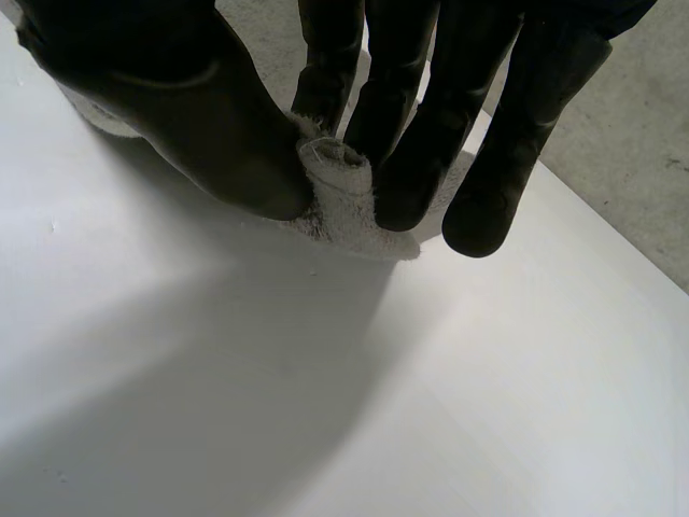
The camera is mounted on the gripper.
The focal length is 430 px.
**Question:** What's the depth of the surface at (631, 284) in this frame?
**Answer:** roughly 0.496 m

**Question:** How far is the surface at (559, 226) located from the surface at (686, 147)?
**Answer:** roughly 0.211 m

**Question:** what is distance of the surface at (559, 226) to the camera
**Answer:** roughly 0.507 m

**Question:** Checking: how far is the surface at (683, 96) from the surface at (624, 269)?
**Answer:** roughly 0.230 m

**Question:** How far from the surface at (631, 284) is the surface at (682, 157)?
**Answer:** roughly 0.195 m

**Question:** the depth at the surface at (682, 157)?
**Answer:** roughly 0.544 m

